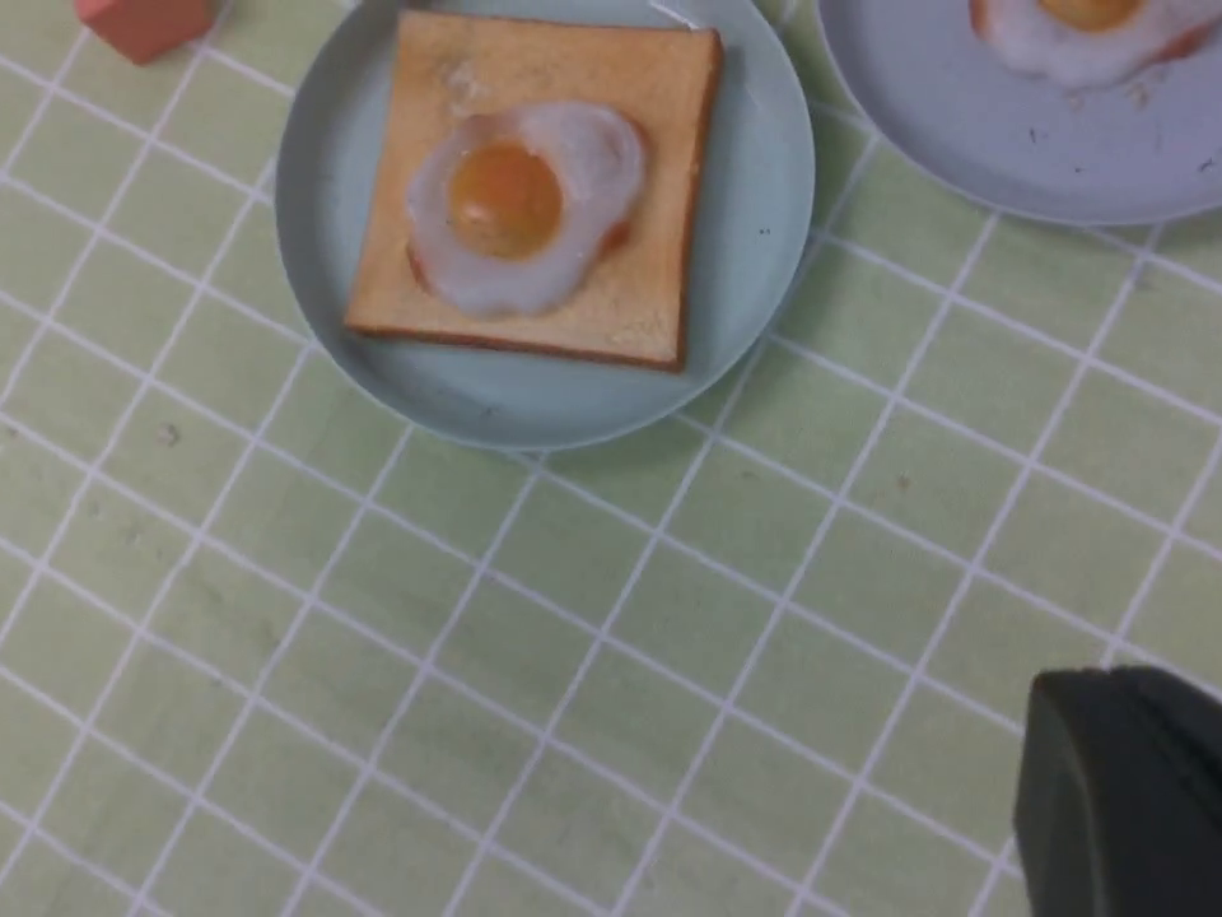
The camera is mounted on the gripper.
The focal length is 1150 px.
Query: From the camera's view, compared with the fried egg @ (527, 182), is the plate @ (1150, 150) right or left?
Result: right
Query: Quick one: the fried egg narrower than 0.04 m? True or false?
Result: false
